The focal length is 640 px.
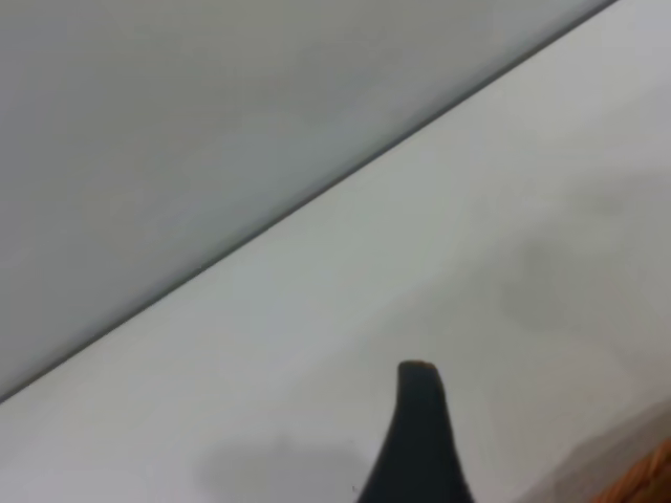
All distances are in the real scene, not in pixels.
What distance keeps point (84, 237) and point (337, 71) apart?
195 mm

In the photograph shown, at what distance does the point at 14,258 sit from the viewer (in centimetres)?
37.6

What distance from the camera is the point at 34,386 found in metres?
0.436

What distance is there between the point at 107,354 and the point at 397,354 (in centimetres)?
20.0

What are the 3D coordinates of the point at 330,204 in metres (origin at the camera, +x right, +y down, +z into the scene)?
(-0.009, -0.042, 0.495)

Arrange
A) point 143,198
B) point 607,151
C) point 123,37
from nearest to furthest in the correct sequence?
1. point 123,37
2. point 143,198
3. point 607,151

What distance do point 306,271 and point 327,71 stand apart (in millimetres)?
142

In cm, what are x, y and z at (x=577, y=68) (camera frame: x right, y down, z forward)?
(19.9, -16.2, 54.9)

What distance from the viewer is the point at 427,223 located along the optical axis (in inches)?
19.23

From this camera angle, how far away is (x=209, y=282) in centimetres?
46.8

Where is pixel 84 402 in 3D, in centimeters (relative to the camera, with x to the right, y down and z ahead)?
(-17.2, 9.6, 43.1)

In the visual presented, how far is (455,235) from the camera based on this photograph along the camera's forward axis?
485mm

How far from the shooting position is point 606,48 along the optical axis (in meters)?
0.558

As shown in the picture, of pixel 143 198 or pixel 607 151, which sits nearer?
pixel 143 198

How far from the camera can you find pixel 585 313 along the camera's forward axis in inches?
18.02

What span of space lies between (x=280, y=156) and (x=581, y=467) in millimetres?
287

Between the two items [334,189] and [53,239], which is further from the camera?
[334,189]

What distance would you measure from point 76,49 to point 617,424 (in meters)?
0.382

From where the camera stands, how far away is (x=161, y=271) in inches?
18.70

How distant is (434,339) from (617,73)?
11.28 inches

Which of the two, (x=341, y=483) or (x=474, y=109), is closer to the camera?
(x=341, y=483)

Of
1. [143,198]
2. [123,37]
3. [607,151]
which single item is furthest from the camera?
[607,151]

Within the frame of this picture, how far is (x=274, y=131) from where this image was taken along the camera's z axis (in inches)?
17.17
